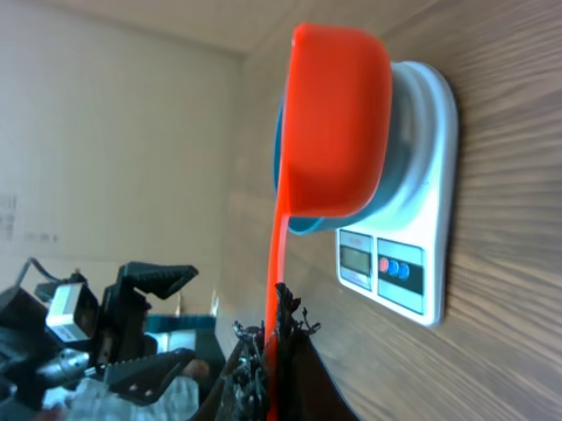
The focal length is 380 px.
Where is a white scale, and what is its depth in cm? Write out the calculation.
Location: (391, 250)
Endpoints: (386, 306), (408, 62)
Apparent size = √((408 - 386)² + (306 - 62)²) = 245 px
Physical size ≈ 21.1 cm
Depth = focal length × physical size / apparent size = 380 × 21.1 / 245 = 32.7 cm
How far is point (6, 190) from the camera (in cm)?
90.0
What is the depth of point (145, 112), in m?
0.980
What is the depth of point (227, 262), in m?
1.031
